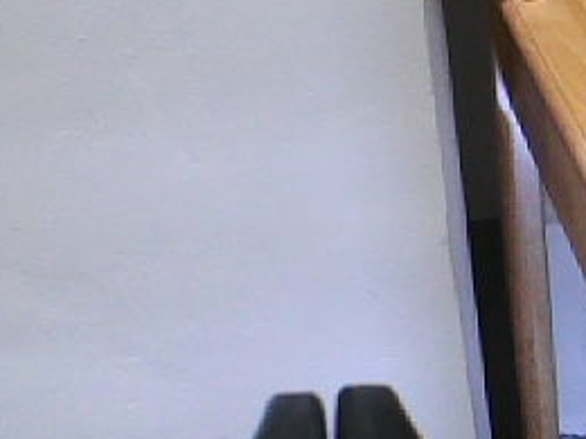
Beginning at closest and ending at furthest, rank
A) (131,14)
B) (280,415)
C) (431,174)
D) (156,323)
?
(280,415), (131,14), (431,174), (156,323)

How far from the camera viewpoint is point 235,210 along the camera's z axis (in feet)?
2.655

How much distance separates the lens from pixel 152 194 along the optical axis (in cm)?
80.0

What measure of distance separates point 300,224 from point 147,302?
0.133 metres

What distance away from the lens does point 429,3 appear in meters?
0.740

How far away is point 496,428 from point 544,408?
81 millimetres

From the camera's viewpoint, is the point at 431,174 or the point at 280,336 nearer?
the point at 431,174

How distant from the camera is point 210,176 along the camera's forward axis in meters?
0.794

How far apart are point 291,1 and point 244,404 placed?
1.113ft

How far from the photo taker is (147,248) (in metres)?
0.822

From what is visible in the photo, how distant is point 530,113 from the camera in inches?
27.78

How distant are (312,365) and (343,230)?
12.5cm

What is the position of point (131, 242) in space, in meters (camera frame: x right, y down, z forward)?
(-0.118, 0.016, 0.819)

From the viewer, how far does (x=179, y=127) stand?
0.773 meters

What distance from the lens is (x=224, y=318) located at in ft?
2.811

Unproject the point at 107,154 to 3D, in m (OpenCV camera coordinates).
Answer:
(-0.130, -0.046, 0.782)

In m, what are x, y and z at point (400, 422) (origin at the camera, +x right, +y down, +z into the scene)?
(0.010, 0.019, 0.107)

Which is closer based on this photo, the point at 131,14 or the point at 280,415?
the point at 280,415

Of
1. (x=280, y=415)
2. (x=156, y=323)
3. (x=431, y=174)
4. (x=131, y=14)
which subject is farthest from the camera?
(x=156, y=323)

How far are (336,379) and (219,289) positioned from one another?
126 mm

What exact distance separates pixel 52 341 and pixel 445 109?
13.59 inches

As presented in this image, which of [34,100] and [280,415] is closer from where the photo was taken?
[280,415]

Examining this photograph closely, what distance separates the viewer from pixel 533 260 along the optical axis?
1.054 metres
